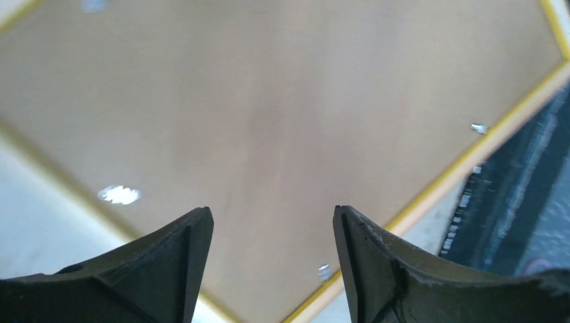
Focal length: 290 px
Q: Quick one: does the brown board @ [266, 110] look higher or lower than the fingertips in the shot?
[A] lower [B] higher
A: [B]
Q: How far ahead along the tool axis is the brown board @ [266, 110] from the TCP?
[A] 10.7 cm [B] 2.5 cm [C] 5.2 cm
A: [A]
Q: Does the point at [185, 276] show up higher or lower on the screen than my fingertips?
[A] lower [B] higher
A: [A]
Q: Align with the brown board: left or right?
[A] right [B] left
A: [B]
